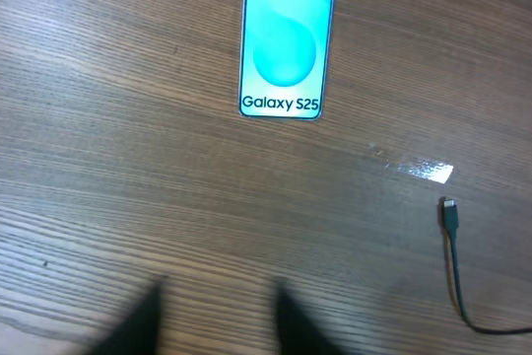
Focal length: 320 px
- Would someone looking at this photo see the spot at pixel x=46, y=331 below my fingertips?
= yes
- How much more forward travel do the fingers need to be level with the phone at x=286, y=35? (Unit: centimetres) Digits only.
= 20.3
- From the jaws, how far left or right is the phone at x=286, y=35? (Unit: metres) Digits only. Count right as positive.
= 0.049
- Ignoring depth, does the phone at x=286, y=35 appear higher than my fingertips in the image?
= yes
